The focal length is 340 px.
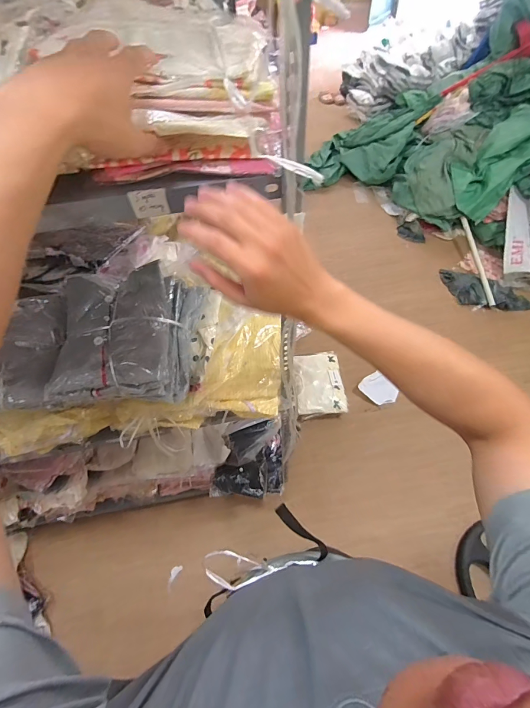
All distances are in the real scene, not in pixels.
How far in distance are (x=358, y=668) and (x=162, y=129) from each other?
18.36 inches

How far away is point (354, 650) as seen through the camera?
232 mm

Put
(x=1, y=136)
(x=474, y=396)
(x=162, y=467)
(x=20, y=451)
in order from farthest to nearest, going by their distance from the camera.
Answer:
1. (x=162, y=467)
2. (x=20, y=451)
3. (x=474, y=396)
4. (x=1, y=136)

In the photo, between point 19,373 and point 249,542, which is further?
point 249,542

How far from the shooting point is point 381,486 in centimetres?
171.5

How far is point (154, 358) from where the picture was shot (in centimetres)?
66.4

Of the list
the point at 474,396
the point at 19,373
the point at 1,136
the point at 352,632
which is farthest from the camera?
the point at 19,373

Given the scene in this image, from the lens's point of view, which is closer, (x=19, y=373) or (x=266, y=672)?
(x=266, y=672)

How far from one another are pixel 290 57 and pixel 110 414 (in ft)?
2.699

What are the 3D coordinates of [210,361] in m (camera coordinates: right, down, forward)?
(-0.128, 0.017, 0.790)

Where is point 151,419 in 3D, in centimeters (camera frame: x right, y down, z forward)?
(-26.9, 15.6, 79.9)

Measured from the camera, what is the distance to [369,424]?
68.96 inches

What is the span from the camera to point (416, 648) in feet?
0.749

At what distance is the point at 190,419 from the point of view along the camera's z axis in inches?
31.88

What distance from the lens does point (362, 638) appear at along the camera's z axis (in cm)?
24.3

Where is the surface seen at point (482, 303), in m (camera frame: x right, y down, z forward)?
(1.465, -0.340, 2.276)

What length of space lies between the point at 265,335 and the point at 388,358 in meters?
0.535

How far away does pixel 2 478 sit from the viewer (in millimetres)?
1341

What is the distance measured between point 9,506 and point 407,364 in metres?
1.543

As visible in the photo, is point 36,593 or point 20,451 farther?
point 36,593

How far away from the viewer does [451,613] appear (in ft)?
0.833

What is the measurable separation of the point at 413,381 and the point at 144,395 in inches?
20.28

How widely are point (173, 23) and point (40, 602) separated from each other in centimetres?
194.1
